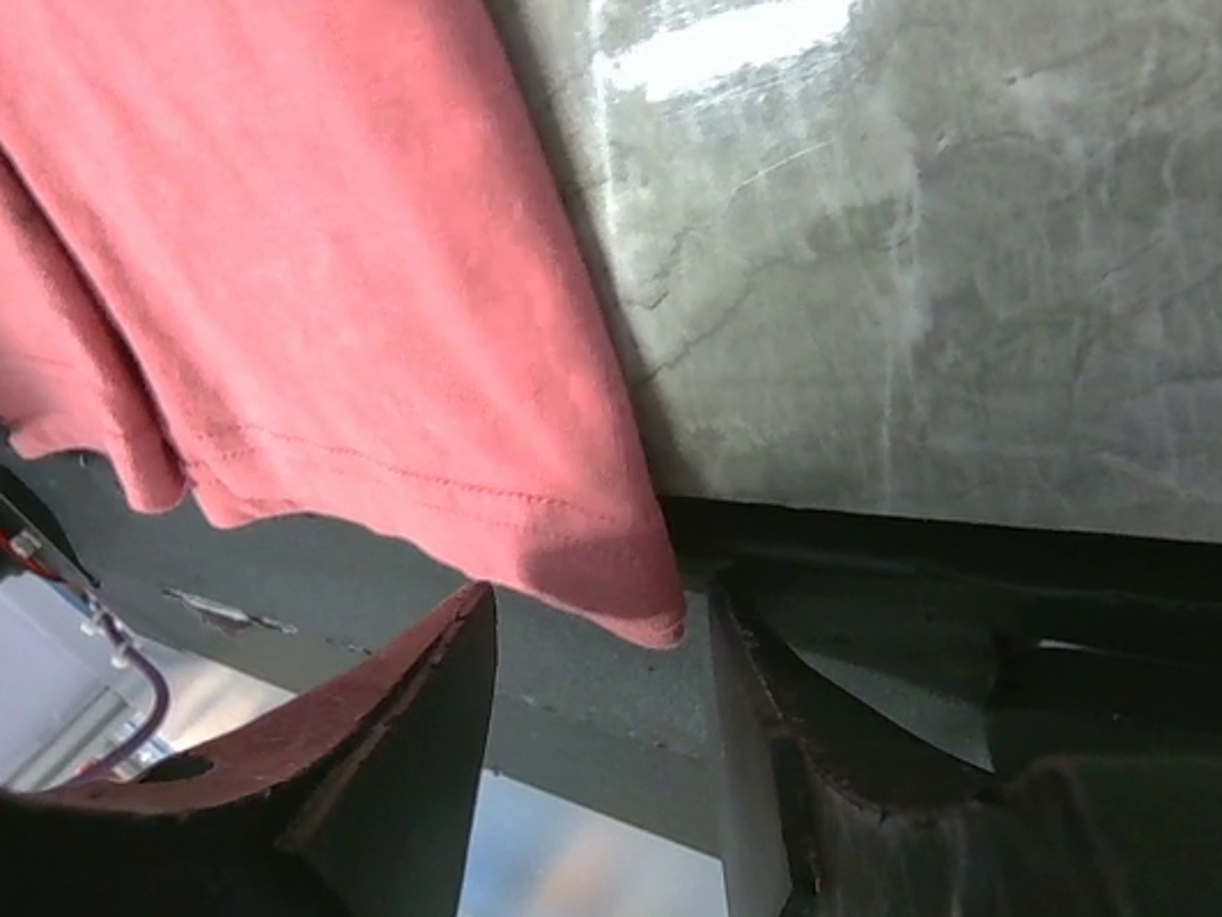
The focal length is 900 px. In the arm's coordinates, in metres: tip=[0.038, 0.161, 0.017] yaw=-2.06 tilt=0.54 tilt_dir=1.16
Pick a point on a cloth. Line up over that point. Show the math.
Cloth: at (221, 214)
Where the gripper would land: (598, 608)
Error right in the image ≈ -0.075 m
Error up in the image ≈ 0.044 m
Image right, in the arm's axes = (cos(yaw), sin(yaw)) = (cos(-2.06), sin(-2.06)) = (-0.470, -0.883)
Image up, in the arm's axes = (-sin(yaw), cos(yaw)) = (0.883, -0.470)
Move = error right × image right + error up × image up = -0.075 × (-0.470, -0.883) + 0.044 × (0.883, -0.470) = (0.074, 0.046) m
Goal = tip + move = (0.038, 0.161) + (0.074, 0.046) = (0.112, 0.207) m
Length of the move = √(0.074² + 0.046²) = 0.087 m
Already lined up (within 0.02 m)? 0.087 ≥ 0.02, so no
